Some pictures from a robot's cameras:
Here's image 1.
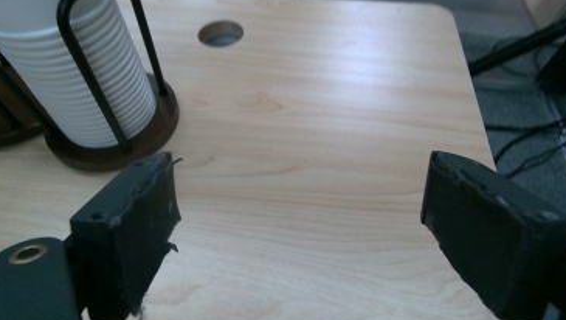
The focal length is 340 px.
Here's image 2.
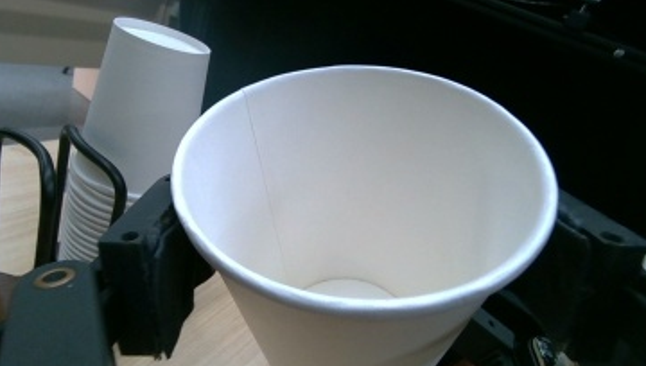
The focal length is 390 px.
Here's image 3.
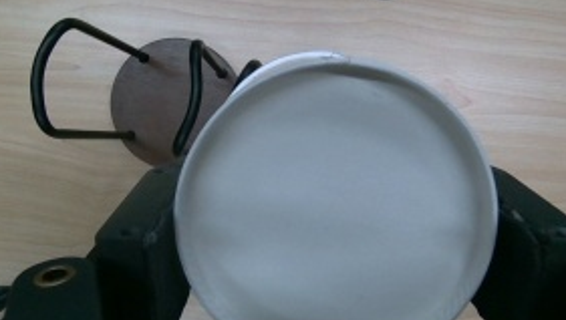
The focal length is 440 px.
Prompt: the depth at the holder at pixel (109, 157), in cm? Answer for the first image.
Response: 24.8 centimetres

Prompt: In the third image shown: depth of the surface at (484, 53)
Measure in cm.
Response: 35.5 centimetres

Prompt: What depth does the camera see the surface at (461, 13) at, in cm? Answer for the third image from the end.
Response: 152.6 centimetres

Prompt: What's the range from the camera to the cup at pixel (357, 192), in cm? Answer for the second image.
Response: 13.0 centimetres

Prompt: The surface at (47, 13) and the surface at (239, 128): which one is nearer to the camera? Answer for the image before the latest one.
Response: the surface at (239, 128)

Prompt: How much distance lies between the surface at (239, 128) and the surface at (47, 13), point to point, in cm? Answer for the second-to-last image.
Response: 158.4 centimetres

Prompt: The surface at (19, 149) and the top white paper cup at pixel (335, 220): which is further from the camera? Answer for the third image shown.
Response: the surface at (19, 149)

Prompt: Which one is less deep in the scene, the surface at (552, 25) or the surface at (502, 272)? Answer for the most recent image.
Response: the surface at (502, 272)

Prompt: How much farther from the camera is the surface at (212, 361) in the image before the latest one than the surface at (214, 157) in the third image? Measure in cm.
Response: 20.1 centimetres

